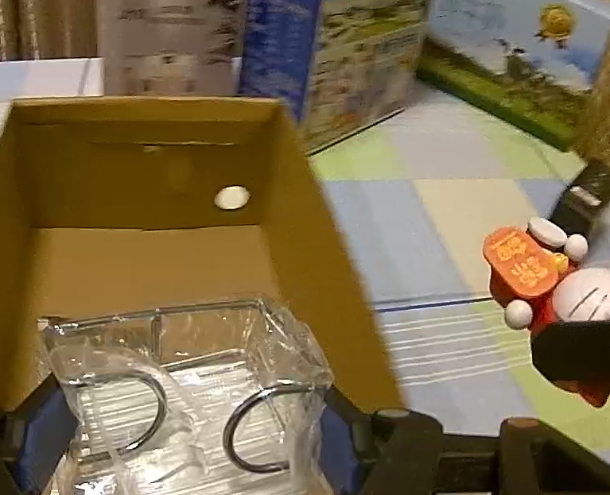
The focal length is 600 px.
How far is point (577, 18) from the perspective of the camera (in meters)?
0.66

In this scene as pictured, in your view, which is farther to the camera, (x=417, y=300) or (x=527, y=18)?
(x=527, y=18)

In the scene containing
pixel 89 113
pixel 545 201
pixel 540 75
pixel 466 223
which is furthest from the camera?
pixel 540 75

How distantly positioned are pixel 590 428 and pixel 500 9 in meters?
0.53

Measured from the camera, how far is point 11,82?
651mm

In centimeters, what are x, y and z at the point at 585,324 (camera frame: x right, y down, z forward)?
(8.9, 2.4, 17.0)

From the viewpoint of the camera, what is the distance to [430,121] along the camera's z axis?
0.75 metres

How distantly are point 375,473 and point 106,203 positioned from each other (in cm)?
43.5

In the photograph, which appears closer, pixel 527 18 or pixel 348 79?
pixel 348 79

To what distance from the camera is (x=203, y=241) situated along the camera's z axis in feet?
1.65

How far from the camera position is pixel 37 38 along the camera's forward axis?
56.42 inches

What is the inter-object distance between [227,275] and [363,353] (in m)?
0.20

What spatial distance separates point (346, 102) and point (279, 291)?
25.5 cm

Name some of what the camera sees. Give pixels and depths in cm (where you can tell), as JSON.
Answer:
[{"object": "cardboard box", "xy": [145, 184], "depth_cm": 46.9}, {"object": "checked tablecloth", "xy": [447, 216], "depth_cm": 60.5}, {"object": "clear plastic-wrapped container", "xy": [184, 375]}]

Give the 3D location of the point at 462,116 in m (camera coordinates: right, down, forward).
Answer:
(0.219, -0.175, 0.777)

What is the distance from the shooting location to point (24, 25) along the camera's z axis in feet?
4.62

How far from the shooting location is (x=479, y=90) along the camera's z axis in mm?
789

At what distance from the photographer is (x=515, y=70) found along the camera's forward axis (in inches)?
29.24
